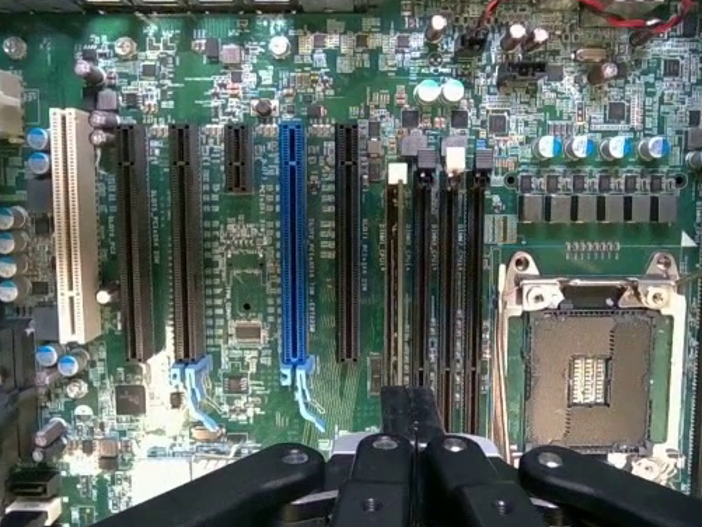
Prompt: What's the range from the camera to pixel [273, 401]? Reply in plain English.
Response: It's 22.0 centimetres away.

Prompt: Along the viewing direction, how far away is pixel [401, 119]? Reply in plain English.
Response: Estimated at 20.7 centimetres.

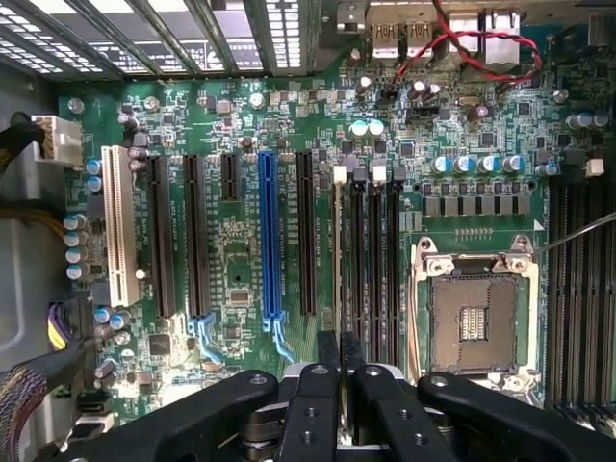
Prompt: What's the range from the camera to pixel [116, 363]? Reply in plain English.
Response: It's 21.7 centimetres away.

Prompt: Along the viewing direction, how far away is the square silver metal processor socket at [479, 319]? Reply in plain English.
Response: Estimated at 21.8 centimetres.

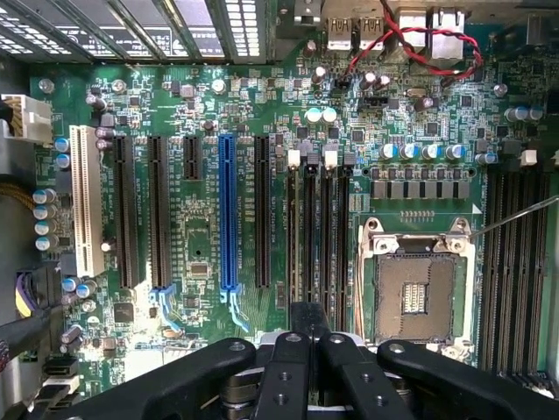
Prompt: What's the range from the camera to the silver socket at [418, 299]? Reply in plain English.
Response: It's 21.6 centimetres away.

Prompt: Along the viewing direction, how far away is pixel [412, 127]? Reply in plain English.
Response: Estimated at 20.8 centimetres.

